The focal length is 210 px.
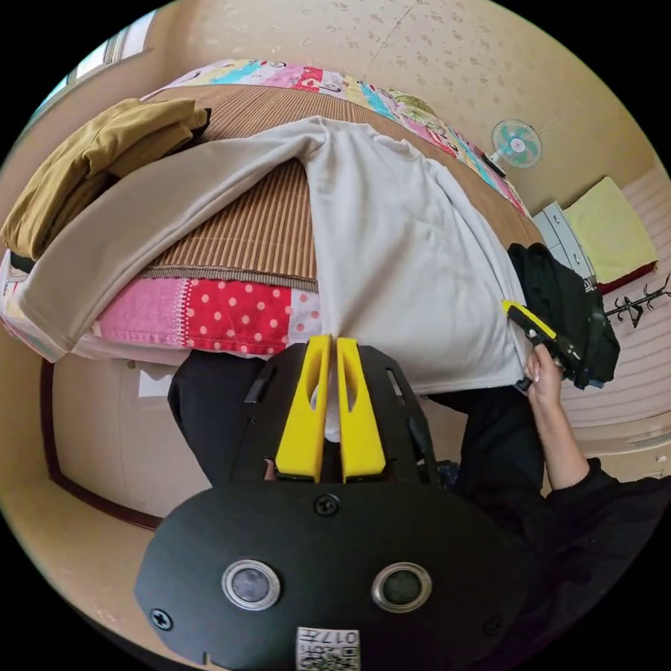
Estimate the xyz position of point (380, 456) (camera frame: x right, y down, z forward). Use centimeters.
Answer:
(1.5, 4.1, 6.4)

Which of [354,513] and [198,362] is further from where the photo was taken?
[198,362]

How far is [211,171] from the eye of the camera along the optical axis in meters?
0.20

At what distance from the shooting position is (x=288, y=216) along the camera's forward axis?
257 millimetres

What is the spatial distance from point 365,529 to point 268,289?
0.748ft

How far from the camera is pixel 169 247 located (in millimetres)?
197

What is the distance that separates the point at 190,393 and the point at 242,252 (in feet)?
0.58

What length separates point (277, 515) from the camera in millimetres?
42

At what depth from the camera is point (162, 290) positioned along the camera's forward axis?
191mm

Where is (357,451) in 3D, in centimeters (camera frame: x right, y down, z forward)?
(0.8, 4.0, 6.6)

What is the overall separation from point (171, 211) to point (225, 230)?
0.261 feet

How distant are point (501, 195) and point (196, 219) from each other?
1.37 m

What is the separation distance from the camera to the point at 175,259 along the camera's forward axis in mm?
197

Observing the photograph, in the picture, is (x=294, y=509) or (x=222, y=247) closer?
(x=294, y=509)

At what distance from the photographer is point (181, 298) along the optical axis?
19.7 cm

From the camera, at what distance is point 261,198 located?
25.1 centimetres

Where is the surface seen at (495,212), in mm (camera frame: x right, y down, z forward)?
(648, -507, 618)

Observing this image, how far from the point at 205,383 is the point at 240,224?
20.0 cm

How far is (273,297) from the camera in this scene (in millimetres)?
227

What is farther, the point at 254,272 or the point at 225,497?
the point at 254,272
